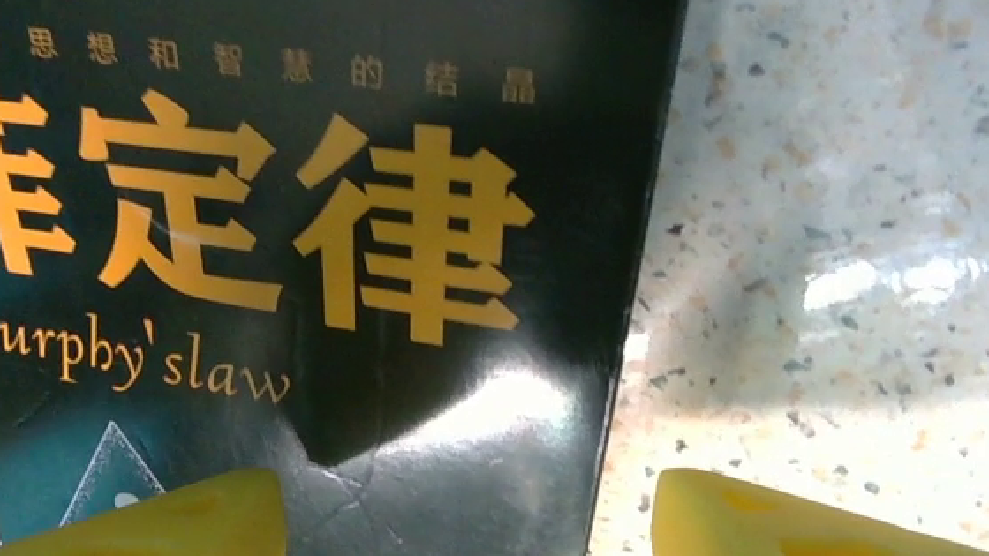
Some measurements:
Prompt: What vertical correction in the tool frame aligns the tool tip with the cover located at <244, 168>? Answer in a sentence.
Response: That's 4.3 cm up, gripper frame.

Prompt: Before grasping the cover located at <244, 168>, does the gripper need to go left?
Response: yes

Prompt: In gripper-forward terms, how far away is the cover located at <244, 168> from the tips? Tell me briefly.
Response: 1.1 cm ahead.

